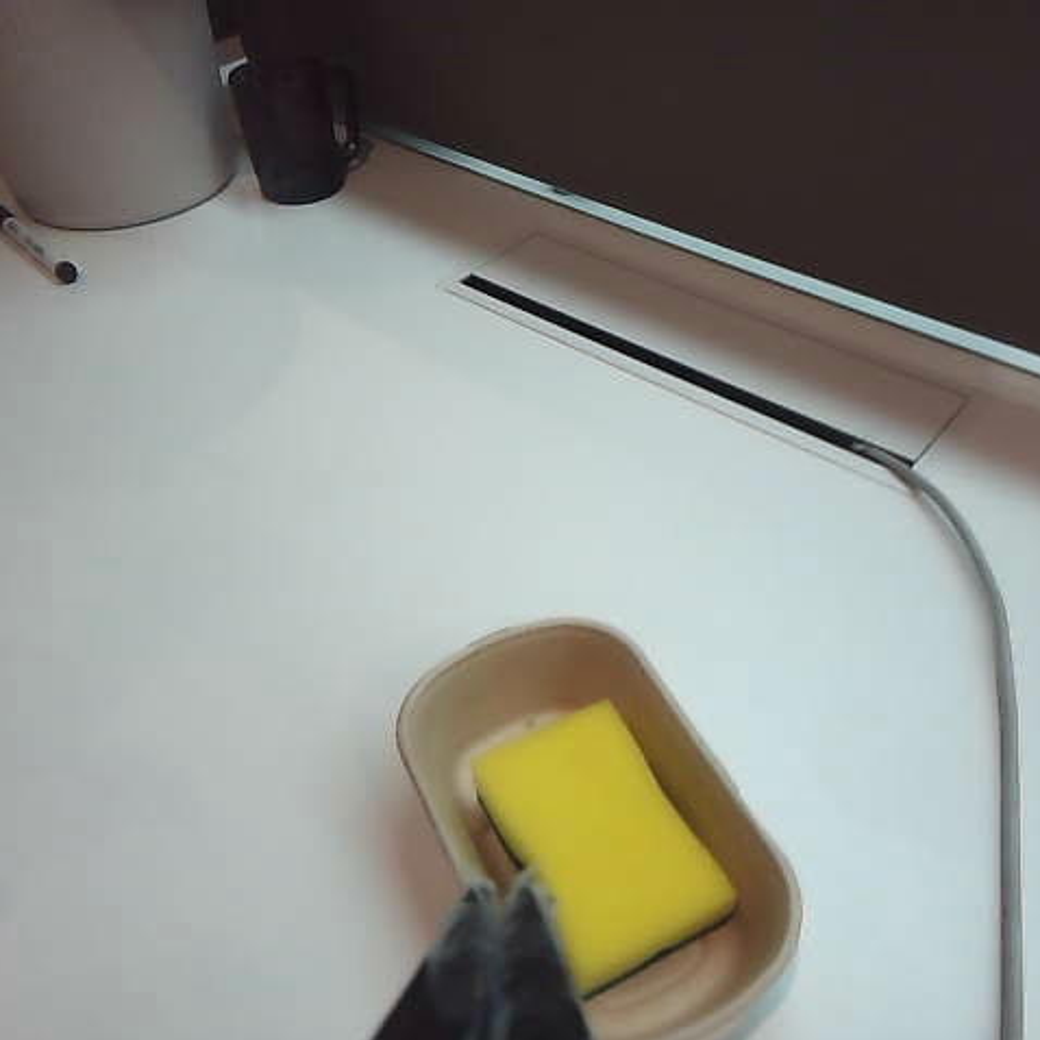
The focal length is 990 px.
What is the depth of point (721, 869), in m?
0.391
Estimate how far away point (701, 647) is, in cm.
50.3
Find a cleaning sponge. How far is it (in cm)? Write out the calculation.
Pixel: (571, 795)
Opposite edges: (546, 727), (661, 949)
Apparent size = sqrt((661 - 546)**2 + (949 - 727)**2) = 250 px
Physical size ~ 10.2 cm
Depth = focal length * physical size / apparent size = 990 * 10.2 / 250 = 40.4 cm
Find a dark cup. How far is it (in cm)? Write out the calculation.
Pixel: (301, 162)
Opposite edges: (246, 137), (356, 124)
Apparent size = sqrt((356 - 246)**2 + (137 - 124)**2) = 111 px
Physical size ~ 9.2 cm
Depth = focal length * physical size / apparent size = 990 * 9.2 / 111 = 82.1 cm
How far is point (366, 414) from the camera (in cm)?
65.6
